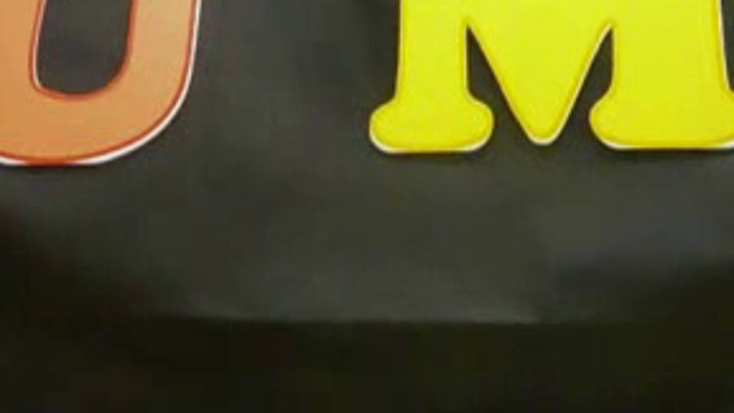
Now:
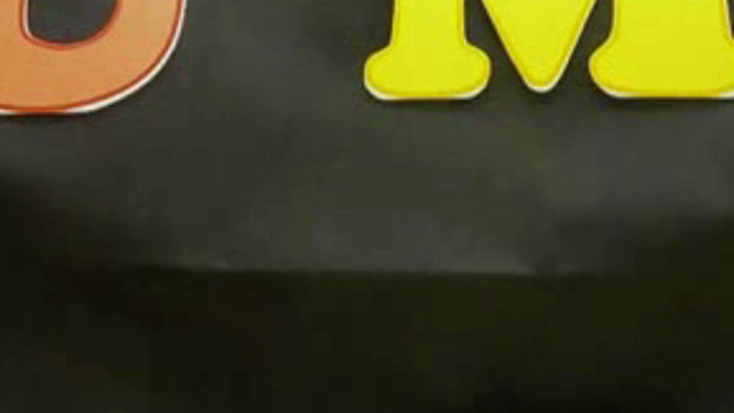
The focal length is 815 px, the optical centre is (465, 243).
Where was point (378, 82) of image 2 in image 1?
[383, 135]
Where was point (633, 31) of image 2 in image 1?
[632, 83]
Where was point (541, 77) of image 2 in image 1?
[543, 129]
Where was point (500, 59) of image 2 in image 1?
[503, 112]
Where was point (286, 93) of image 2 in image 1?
[293, 144]
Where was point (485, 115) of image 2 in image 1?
[488, 167]
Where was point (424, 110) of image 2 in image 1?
[428, 162]
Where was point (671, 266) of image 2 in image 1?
[672, 314]
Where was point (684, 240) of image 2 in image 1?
[684, 288]
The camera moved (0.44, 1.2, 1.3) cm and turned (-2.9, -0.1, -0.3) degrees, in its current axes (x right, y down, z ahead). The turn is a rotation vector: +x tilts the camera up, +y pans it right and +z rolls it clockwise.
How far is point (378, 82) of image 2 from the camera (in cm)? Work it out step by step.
Same point in image 1: (383, 135)
Lens distortion: too large to triangulate
Estimated depth ≈ 63.4 cm
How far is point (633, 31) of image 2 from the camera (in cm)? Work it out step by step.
Same point in image 1: (632, 83)
Lens distortion: too large to triangulate
Estimated depth ≈ 61.7 cm
